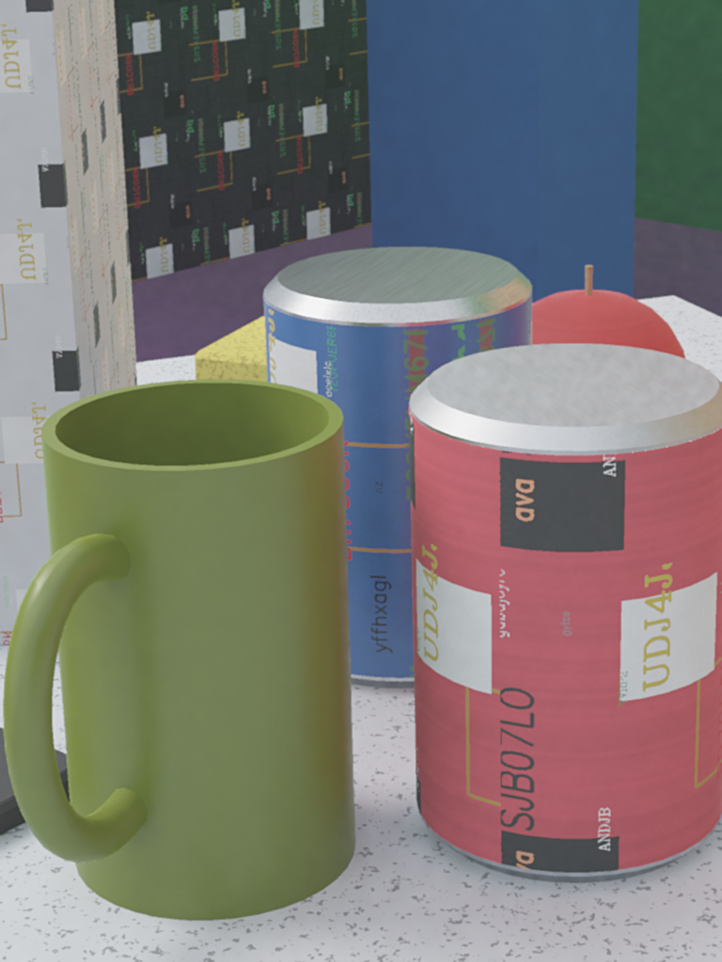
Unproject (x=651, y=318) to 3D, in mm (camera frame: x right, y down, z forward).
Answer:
(100, -56, 728)

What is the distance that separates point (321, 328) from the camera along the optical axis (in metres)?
0.556

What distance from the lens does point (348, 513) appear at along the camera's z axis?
0.570 metres

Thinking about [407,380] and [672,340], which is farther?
[672,340]

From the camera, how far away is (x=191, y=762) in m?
0.461

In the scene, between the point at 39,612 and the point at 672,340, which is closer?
the point at 39,612

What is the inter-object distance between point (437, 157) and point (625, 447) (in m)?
2.541

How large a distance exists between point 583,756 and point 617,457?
7.0cm

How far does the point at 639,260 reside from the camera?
3685mm

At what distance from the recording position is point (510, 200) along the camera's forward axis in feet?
8.983

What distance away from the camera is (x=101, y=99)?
0.671 metres

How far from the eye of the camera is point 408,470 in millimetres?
563

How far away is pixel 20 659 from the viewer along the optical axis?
0.426 metres

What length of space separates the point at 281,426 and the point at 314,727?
0.073 meters

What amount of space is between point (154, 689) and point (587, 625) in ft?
0.311

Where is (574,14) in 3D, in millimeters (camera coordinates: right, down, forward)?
(263, -574, 2605)

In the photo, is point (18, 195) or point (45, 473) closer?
point (45, 473)
